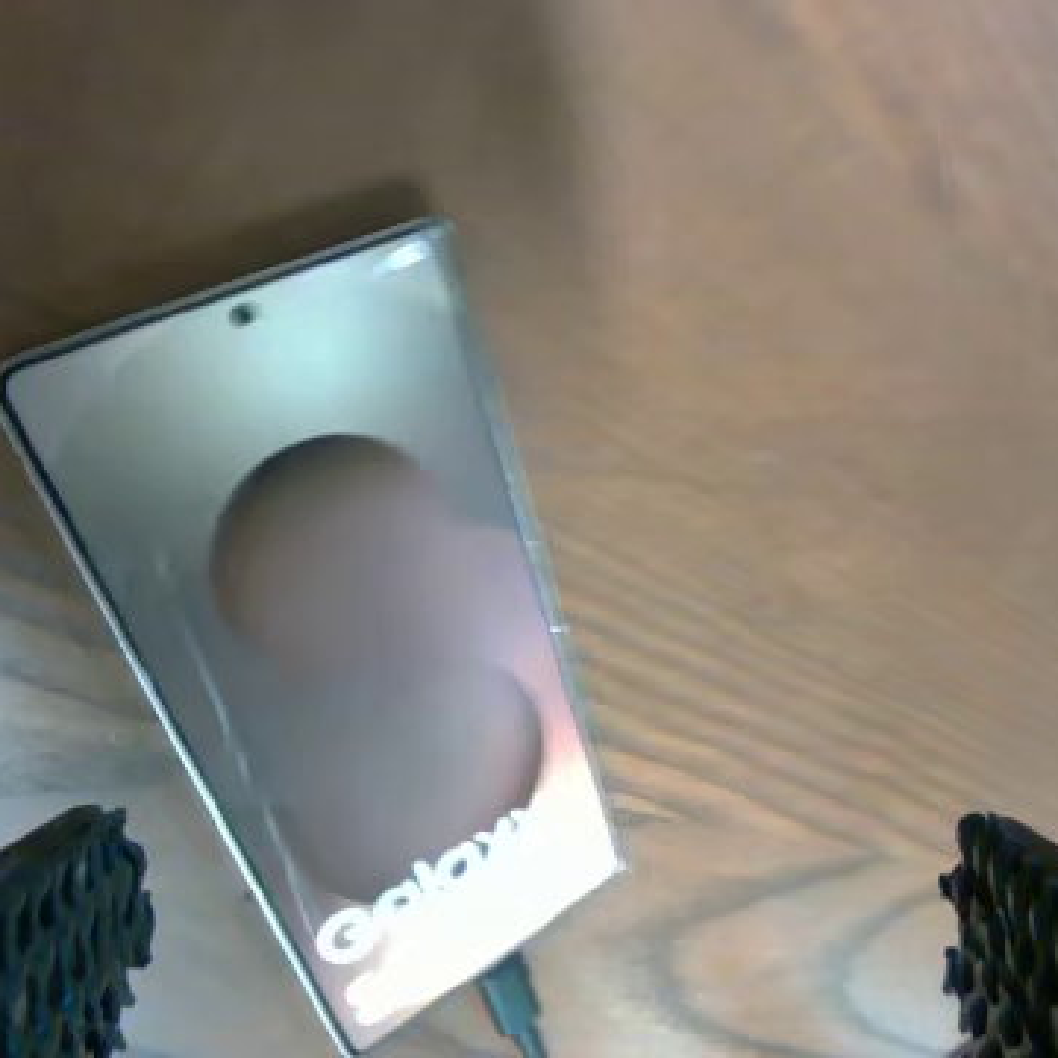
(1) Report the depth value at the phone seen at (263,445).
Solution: 6.3in
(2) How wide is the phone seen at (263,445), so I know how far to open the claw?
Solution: 3.1in
